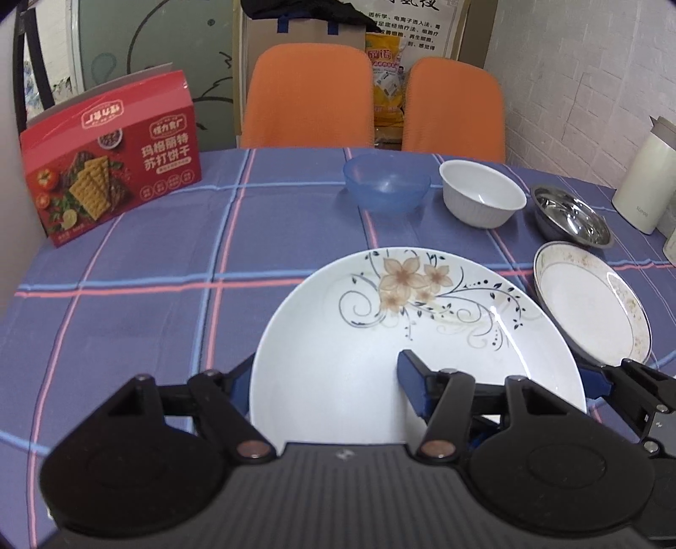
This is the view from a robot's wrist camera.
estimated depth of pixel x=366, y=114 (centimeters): 77.4
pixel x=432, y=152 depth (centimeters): 89.4
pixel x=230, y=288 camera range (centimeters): 25.4
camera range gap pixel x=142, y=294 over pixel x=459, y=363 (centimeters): 7.6
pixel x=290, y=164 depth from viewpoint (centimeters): 41.9
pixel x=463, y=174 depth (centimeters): 38.4
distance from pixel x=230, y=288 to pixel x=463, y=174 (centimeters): 32.1
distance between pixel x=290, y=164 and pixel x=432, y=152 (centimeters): 62.9
